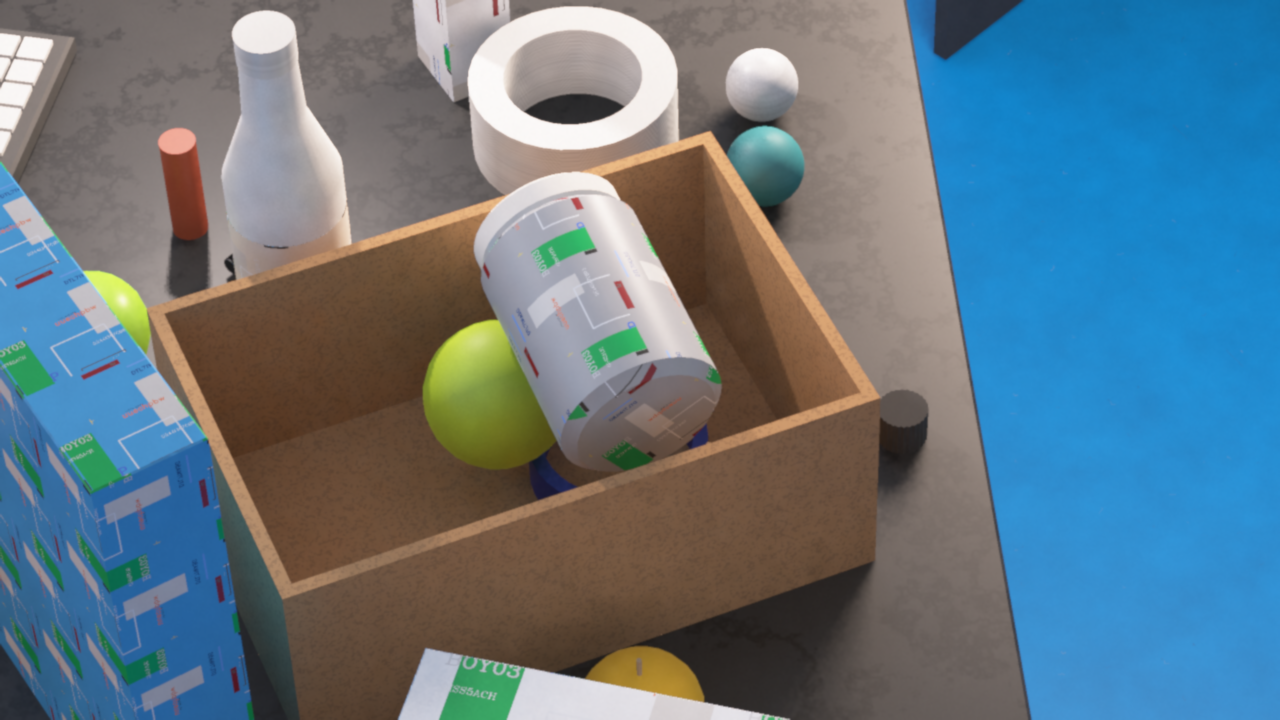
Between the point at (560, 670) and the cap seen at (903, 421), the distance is 0.22 m.
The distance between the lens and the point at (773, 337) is 1.92 m.
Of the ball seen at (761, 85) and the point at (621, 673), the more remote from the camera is the ball seen at (761, 85).
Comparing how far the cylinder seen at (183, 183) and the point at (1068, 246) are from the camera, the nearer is the cylinder seen at (183, 183).
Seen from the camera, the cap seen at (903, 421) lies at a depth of 1.93 m.
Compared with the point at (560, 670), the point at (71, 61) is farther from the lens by 0.30 m.
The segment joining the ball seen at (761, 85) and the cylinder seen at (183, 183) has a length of 0.32 m.
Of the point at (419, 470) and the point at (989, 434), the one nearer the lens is the point at (419, 470).
